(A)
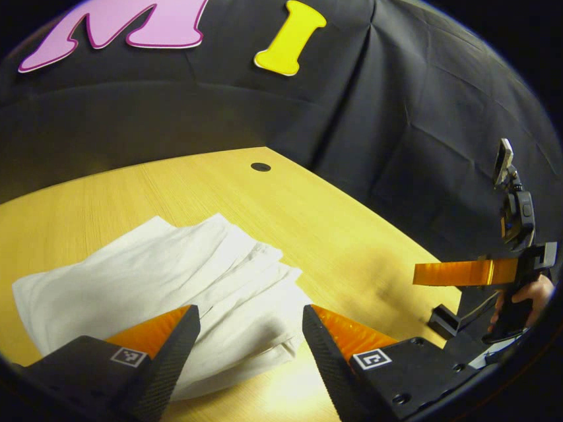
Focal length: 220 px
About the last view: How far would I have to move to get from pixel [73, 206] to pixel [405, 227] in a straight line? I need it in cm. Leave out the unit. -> 101.5
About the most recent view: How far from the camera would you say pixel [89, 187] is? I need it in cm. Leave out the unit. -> 29.2
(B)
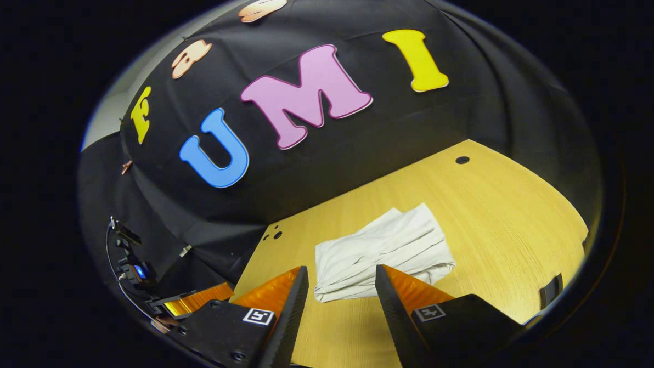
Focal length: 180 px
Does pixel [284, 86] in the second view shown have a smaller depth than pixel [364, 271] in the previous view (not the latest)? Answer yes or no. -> No.
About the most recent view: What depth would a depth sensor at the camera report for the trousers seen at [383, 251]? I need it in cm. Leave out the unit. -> 39.3
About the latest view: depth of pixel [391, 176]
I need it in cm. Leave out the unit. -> 70.6
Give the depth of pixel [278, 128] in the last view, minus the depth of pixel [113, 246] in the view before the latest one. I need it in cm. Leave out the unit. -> 34.1
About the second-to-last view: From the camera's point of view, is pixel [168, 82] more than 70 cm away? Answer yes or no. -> No.
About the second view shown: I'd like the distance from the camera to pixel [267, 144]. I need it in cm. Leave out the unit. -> 58.9
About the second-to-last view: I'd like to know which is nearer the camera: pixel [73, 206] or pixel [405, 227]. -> pixel [73, 206]
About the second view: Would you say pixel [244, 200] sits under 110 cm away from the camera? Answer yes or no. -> Yes.
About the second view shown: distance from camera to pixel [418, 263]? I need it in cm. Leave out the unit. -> 30.7
